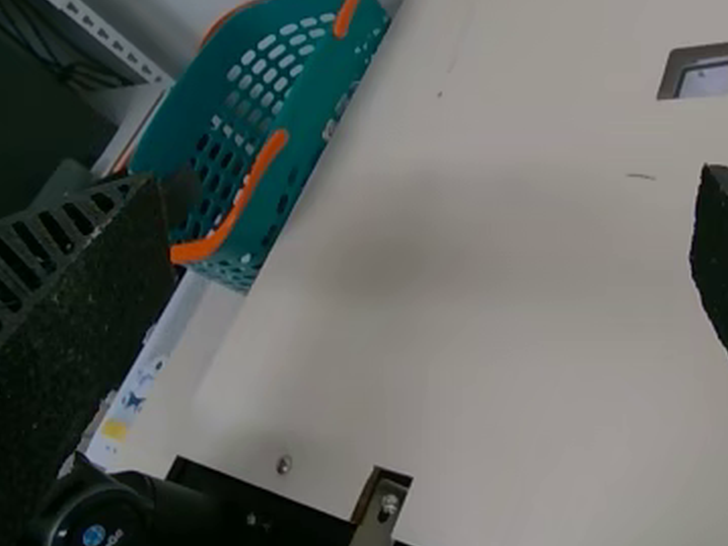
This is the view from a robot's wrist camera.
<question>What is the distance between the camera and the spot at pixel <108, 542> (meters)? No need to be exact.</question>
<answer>0.54 m.</answer>
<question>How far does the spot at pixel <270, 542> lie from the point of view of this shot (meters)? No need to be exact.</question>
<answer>0.61 m.</answer>
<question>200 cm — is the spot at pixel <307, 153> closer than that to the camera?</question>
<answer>Yes.</answer>
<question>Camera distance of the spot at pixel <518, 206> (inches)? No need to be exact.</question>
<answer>24 in.</answer>
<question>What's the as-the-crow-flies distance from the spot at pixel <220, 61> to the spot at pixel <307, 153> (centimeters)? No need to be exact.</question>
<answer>28 cm.</answer>
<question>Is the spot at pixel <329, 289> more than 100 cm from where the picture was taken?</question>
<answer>No.</answer>
